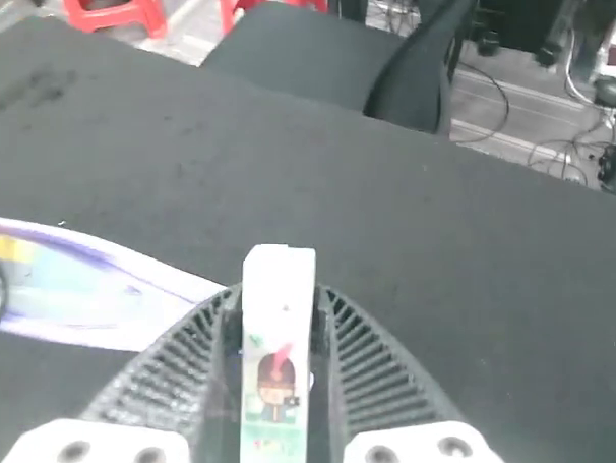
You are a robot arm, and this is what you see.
Q: How far is the surface at column 107, row 173 from me, looking through this camera?
a. 46.7 cm b. 92.5 cm c. 183.1 cm d. 362.6 cm
A: a
Q: How far into the scene is the eraser at column 278, row 361, counting from the camera?
a. 18.2 cm b. 12.4 cm
A: b
Q: How much distance separates the camera from the surface at column 403, row 151?
a. 29.2 cm b. 45.3 cm
A: b
